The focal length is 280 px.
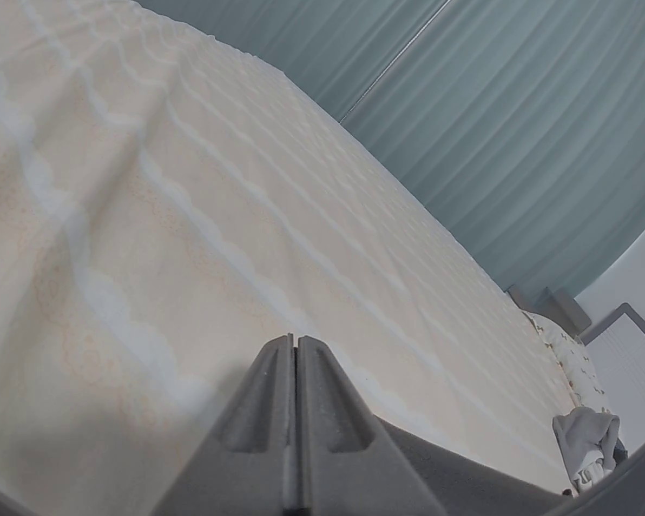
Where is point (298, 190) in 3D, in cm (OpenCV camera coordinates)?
(-2.5, -7.2, 29.2)

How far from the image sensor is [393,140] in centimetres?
124.2

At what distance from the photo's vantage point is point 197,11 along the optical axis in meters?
1.09

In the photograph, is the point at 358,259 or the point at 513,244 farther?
the point at 513,244

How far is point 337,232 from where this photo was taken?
0.969 feet

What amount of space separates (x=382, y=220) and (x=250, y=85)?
0.36m

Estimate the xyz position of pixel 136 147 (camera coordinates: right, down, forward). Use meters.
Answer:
(-0.118, -0.066, 0.145)

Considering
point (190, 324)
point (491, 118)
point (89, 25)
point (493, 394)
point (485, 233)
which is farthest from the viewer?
point (485, 233)

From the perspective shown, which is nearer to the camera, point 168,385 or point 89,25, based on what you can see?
point 168,385

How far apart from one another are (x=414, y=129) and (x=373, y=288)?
118.3 cm

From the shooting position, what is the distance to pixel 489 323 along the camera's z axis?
55.9 centimetres

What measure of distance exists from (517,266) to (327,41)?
5.081ft

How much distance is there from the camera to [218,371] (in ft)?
0.37

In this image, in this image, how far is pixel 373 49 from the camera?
3.469ft

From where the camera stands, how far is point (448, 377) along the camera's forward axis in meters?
0.27

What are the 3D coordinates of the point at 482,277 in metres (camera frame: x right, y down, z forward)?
(0.560, 0.086, 0.939)

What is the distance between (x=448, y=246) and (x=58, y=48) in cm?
92.5

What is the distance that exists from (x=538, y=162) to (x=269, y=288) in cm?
153.9

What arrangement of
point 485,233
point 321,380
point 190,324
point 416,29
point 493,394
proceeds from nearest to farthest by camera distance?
1. point 321,380
2. point 190,324
3. point 493,394
4. point 416,29
5. point 485,233

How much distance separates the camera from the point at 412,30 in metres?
0.98

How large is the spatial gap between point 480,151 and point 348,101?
678 mm

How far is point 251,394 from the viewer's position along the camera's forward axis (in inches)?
2.77

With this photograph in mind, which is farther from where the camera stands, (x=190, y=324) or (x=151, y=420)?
(x=190, y=324)
